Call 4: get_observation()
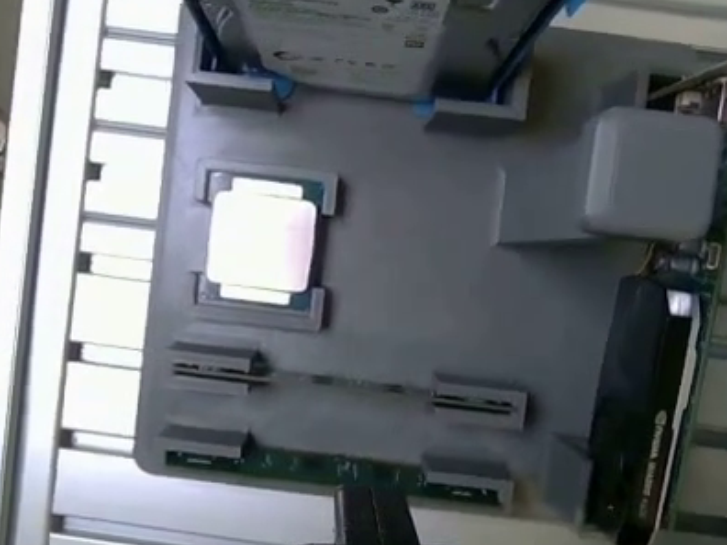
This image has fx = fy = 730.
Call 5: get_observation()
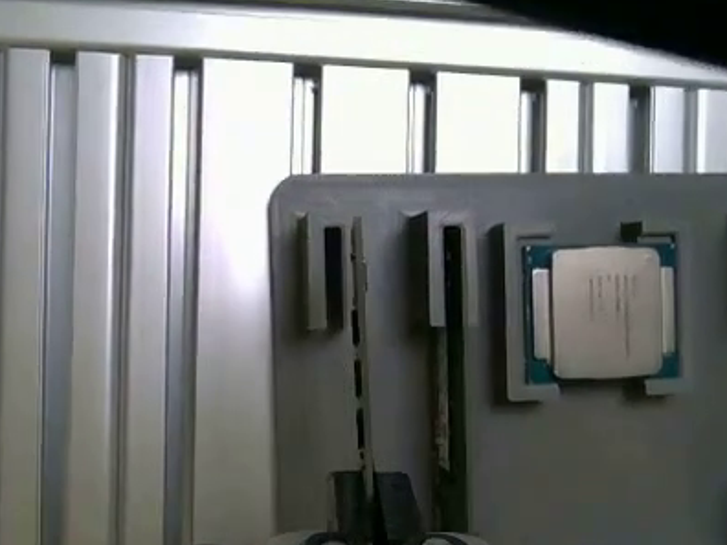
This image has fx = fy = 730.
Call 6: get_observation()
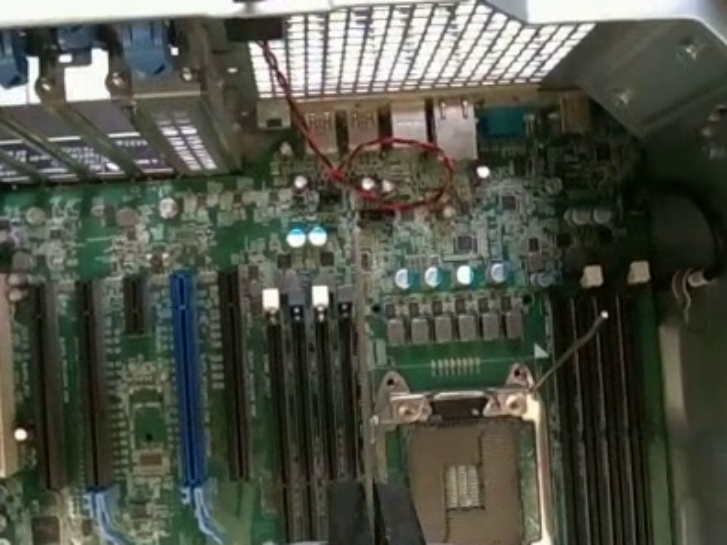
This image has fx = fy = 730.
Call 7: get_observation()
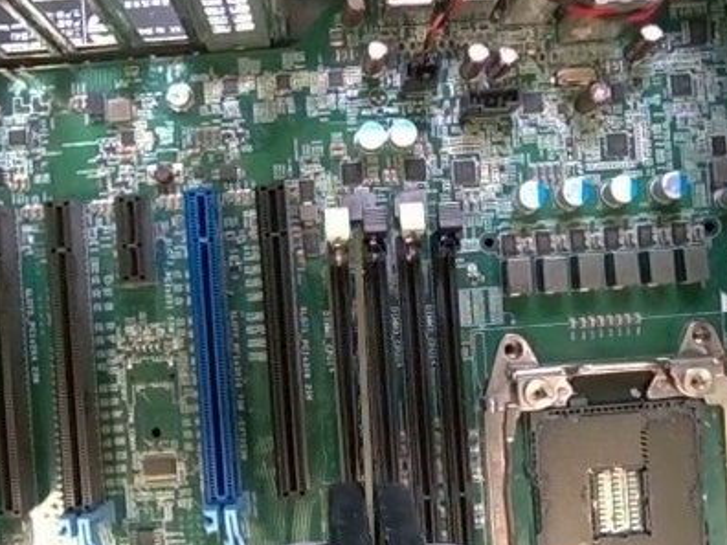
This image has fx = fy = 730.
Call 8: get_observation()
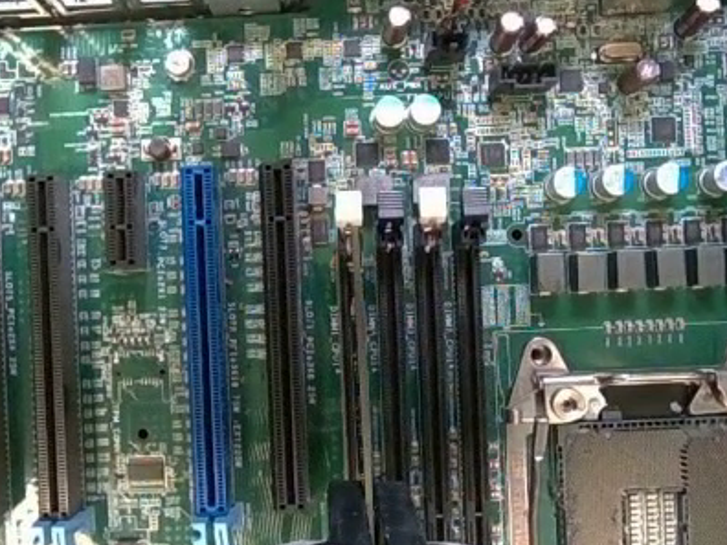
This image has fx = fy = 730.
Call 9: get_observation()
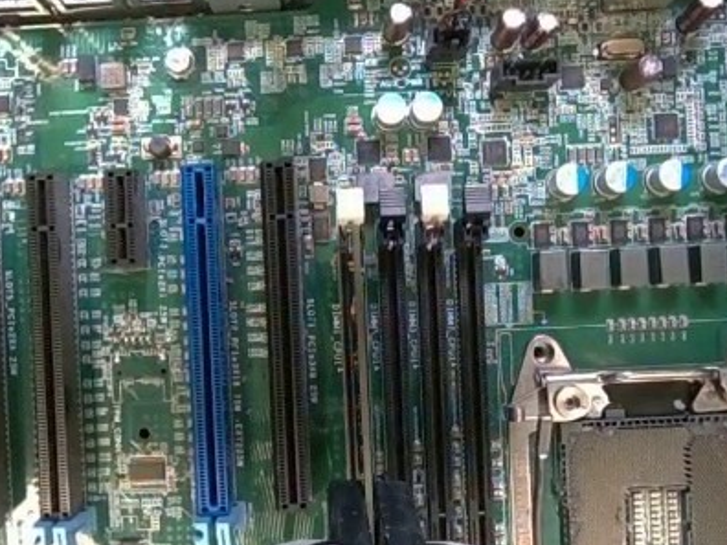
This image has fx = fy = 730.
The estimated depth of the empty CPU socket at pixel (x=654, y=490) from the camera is 193 mm.
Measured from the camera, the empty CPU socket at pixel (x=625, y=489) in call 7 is 216 mm away.
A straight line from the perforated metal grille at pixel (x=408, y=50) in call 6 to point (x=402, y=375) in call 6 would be 139 mm long.
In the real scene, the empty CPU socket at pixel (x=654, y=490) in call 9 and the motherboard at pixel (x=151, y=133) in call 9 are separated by 165 mm, point to point.
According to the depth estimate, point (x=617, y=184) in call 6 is 333 mm from the camera.
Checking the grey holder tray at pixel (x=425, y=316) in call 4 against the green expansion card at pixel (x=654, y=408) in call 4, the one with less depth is the green expansion card.
